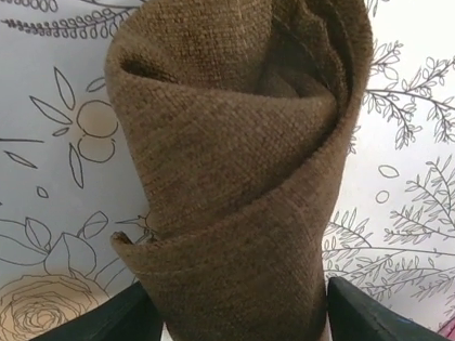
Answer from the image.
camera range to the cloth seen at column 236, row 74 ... 0.096 metres
